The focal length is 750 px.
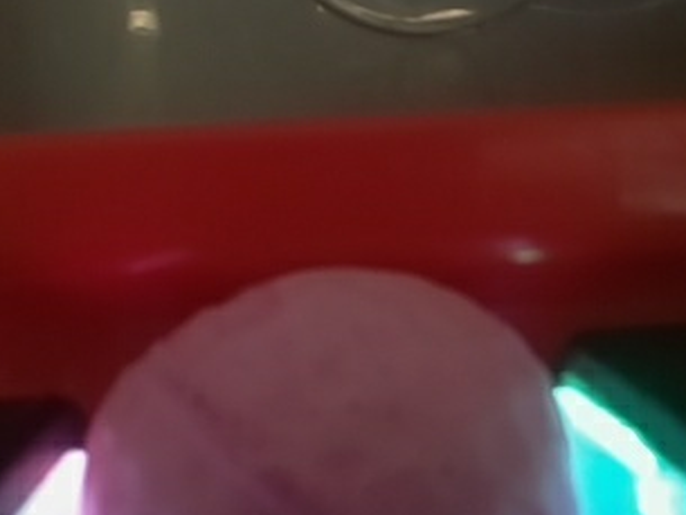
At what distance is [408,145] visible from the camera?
56mm

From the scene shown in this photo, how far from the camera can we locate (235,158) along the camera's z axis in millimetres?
57

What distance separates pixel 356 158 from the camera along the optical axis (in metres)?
0.06

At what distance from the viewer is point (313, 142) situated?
5.6cm

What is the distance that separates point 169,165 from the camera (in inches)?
2.24

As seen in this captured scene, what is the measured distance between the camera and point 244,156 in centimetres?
5.7

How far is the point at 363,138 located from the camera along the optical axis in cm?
5.6
